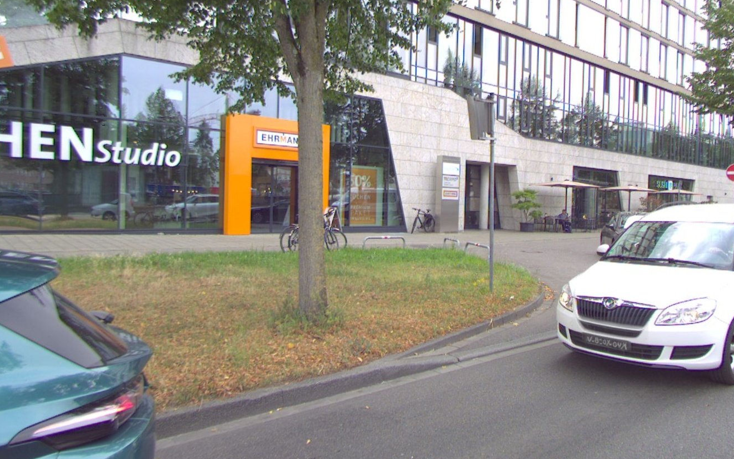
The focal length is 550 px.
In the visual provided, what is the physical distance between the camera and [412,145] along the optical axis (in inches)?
955

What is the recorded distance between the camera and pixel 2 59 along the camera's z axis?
15.5 metres

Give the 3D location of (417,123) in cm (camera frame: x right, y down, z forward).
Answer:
(223, -455, 2431)

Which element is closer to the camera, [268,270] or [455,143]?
[268,270]

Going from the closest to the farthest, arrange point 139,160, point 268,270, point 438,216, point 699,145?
point 268,270 < point 139,160 < point 438,216 < point 699,145

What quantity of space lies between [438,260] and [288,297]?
631cm

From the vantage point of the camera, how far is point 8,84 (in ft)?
81.4

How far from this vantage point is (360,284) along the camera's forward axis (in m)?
8.76

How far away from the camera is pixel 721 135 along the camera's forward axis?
151 ft

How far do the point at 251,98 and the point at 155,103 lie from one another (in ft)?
117

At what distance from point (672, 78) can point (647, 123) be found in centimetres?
461

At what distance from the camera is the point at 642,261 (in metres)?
5.38

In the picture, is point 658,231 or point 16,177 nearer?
point 658,231

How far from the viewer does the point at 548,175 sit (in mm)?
30491

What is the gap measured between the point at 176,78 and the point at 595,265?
7.71 metres

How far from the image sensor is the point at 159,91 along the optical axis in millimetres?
41271

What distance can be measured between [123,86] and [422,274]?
23346 mm

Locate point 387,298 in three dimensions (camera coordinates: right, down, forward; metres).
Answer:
(0.30, 0.92, 7.75)

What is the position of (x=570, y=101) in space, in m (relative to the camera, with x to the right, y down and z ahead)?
(12.06, -7.26, 31.76)

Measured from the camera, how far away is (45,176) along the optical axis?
16.2 metres

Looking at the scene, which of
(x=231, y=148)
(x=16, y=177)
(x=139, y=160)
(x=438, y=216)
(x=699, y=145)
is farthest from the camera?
(x=699, y=145)

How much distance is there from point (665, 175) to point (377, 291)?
38.5 m

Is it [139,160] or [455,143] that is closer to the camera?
[139,160]
